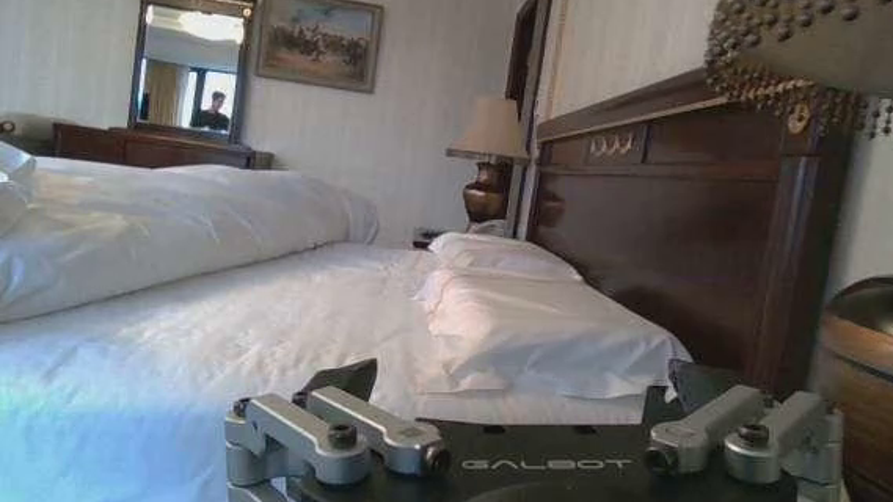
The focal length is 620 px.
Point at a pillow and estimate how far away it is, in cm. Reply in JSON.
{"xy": [531, 334], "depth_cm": 97.4}
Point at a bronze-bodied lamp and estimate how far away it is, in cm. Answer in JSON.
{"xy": [870, 5], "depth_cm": 27.5}
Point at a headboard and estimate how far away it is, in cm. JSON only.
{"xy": [692, 206], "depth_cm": 123.6}
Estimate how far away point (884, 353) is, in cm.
35.8
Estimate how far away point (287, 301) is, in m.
1.361
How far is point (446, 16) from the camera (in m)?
4.286
